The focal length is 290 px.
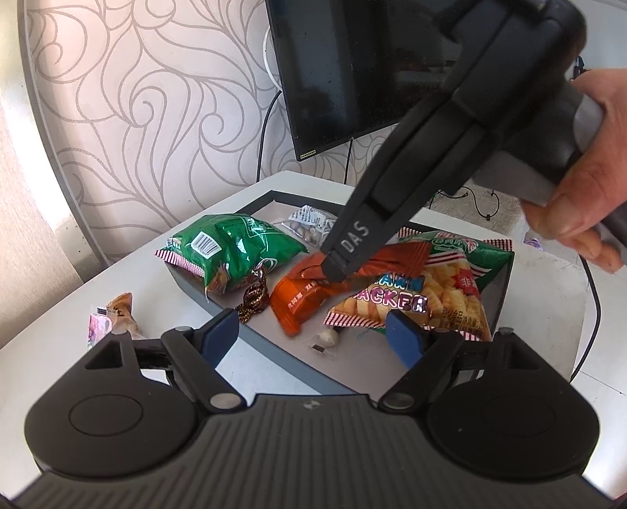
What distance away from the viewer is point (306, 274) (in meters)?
0.24

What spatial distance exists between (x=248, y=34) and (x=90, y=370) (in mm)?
659

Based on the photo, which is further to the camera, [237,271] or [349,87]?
[349,87]

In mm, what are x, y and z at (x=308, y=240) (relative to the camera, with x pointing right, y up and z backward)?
(-4, 7, -293)

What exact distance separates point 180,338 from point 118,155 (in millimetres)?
505

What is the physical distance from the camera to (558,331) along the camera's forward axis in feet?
0.59

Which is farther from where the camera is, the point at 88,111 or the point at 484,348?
the point at 88,111

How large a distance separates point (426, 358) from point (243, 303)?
20.8 cm

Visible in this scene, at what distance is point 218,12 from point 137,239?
0.50 metres

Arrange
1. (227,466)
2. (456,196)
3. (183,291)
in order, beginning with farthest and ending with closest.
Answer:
(456,196) → (183,291) → (227,466)

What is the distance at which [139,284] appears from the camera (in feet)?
1.11

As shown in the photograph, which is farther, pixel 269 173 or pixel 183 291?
pixel 269 173

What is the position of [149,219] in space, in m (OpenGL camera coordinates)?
(-0.326, 0.056, -0.521)

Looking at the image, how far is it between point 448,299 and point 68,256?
543mm

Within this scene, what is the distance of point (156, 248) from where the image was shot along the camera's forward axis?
15.92 inches

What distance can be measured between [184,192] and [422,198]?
56.6 cm

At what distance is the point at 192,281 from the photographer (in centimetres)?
25.6

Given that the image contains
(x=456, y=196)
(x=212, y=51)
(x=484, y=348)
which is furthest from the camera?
(x=456, y=196)

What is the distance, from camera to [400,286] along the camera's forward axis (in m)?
0.17

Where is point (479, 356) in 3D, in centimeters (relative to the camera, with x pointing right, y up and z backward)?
(5.3, -3.5, -7.8)

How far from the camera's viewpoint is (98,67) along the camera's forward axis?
338 millimetres

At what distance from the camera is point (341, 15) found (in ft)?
1.70

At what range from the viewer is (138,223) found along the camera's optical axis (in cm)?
50.7
